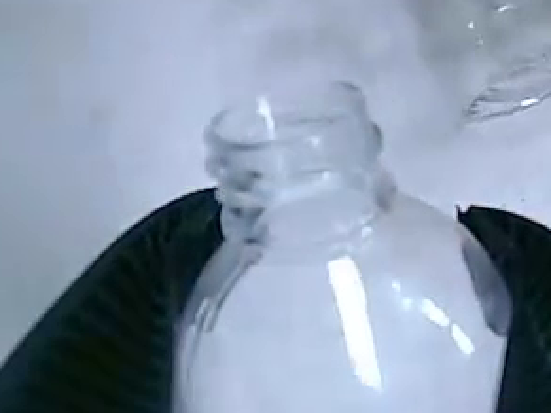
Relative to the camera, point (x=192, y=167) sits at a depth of 0.208 m.
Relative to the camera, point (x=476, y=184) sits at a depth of 0.205 m.
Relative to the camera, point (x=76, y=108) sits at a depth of 0.204 m.
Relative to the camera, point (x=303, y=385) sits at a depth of 0.115 m.
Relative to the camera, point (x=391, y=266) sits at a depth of 0.113 m.
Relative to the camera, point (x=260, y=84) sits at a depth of 0.201 m.
